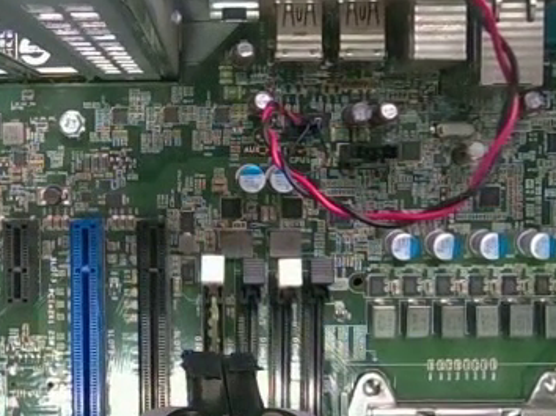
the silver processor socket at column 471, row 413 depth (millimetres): 202
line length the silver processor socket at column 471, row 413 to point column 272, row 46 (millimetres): 128
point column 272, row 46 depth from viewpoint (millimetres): 188
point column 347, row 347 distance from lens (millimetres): 200
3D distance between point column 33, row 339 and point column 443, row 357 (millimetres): 129
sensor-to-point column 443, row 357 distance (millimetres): 204
